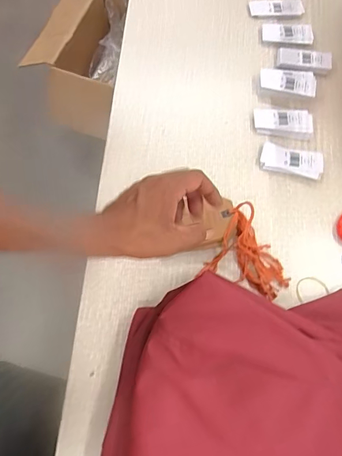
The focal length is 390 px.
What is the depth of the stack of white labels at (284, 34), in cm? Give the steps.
Edge pixels: (261, 33), (313, 35)
Physical size ≈ 8.7 cm
Apparent size = √((313 − 261)² + (35 − 33)²) = 52 px
Distance from the camera = focal length × physical size ÷ apparent size = 390 × 8.7 ÷ 52 = 65.2 cm
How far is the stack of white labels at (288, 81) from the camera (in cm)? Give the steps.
Edge pixels: (259, 80), (316, 85)
Physical size ≈ 8.8 cm
Apparent size = √((316 − 259)² + (85 − 80)²) = 57 px
Distance from the camera = focal length × physical size ÷ apparent size = 390 × 8.8 ÷ 57 = 60.2 cm
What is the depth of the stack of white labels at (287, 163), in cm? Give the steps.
Edge pixels: (260, 155), (323, 167)
Physical size ≈ 9.2 cm
Apparent size = √((323 − 260)² + (167 − 155)²) = 64 px
Distance from the camera = focal length × physical size ÷ apparent size = 390 × 9.2 ÷ 64 = 56.1 cm
